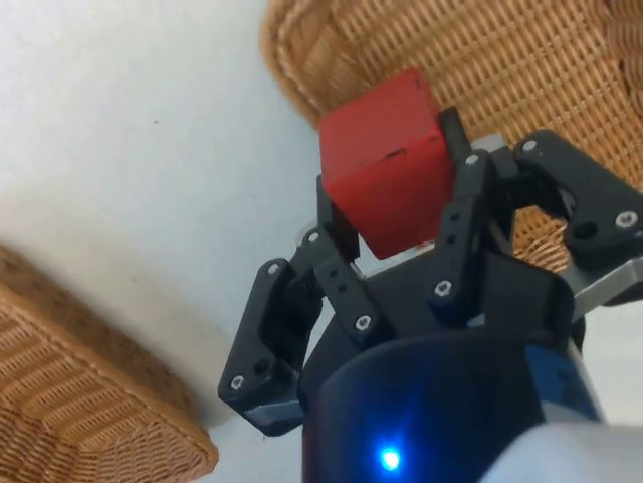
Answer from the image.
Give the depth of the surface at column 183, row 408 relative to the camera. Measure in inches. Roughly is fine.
21 in
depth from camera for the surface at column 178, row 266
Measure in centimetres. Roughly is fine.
48 cm
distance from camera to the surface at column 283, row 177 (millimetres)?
428 mm
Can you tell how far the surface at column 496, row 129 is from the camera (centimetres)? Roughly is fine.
39 cm
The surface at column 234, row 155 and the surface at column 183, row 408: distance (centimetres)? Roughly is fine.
24 cm
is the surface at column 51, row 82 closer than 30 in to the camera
yes
